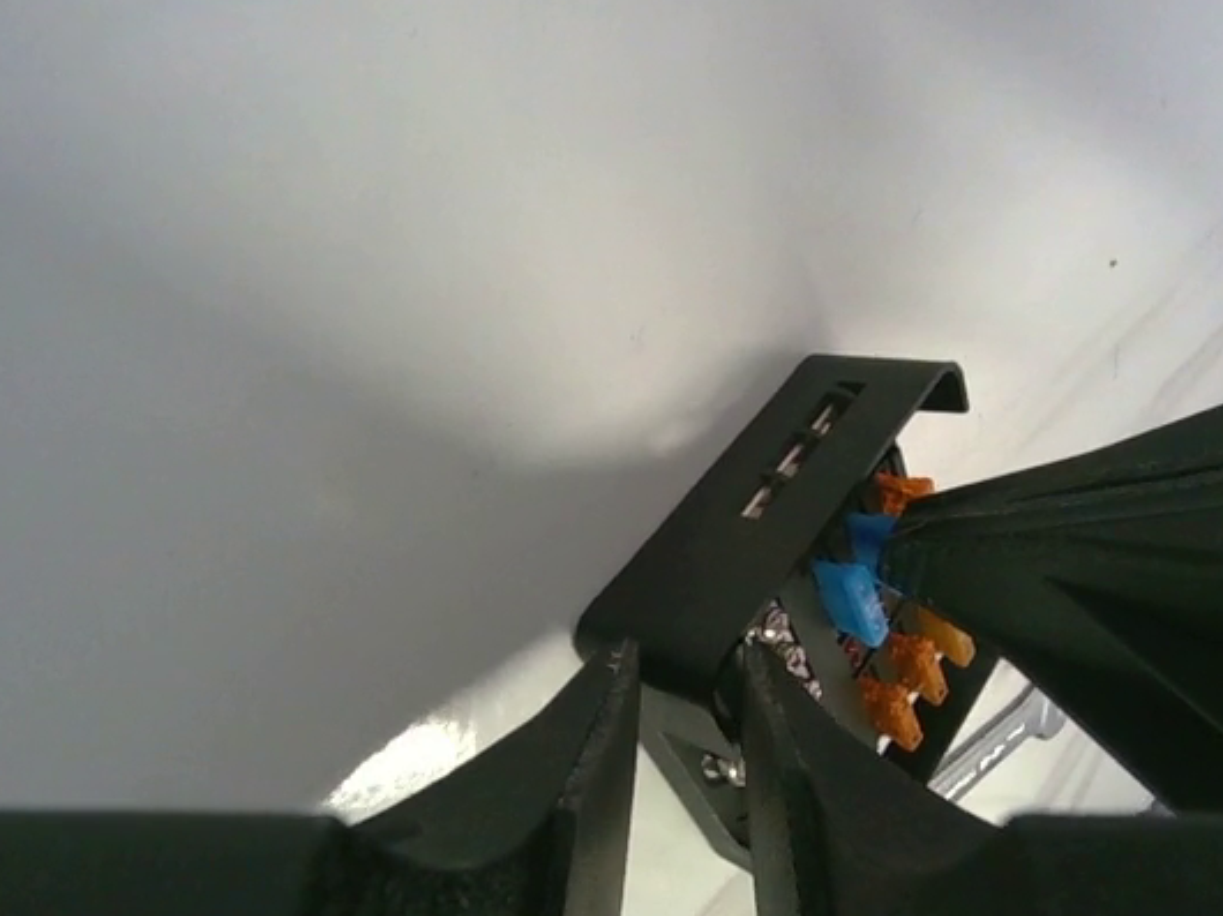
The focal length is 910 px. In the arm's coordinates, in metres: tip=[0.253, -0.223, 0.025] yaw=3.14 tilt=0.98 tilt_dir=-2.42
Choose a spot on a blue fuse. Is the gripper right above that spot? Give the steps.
Blue fuse: at (845, 584)
Going straight down, the gripper lands at: (651, 652)
Gap right in the picture ~ 0.035 m
Gap up in the picture ~ 0.006 m
Picture right, in the arm's axes = (cos(yaw), sin(yaw)) = (cos(3.14), sin(3.14)) = (-1.000, 0.002)
Picture up, in the arm's axes = (-sin(yaw), cos(yaw)) = (-0.002, -1.000)
Move = gap right * picture right + gap up * picture up = 0.035 * (-1.000, 0.002) + 0.006 * (-0.002, -1.000) = (-0.035, -0.006) m
New position = tip + move = (0.253, -0.223) + (-0.035, -0.006) = (0.218, -0.229) m
Distance to move = sqrt((-0.035)**2 + (-0.006)**2) = 0.036 m
Lined up (within 0.02 m)? 0.036 >= 0.02, so no
